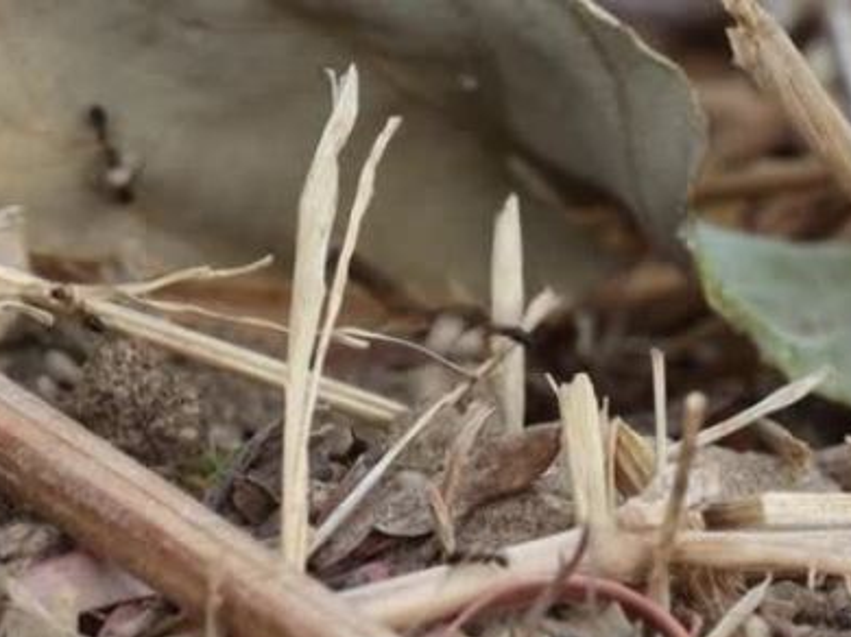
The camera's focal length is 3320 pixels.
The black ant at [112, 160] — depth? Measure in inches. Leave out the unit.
8.3
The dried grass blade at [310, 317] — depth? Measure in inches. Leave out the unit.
7.0
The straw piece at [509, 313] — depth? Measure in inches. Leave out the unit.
7.7
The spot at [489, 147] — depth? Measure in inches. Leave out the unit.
8.6
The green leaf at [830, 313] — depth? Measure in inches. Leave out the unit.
8.7
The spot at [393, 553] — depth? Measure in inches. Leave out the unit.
6.8
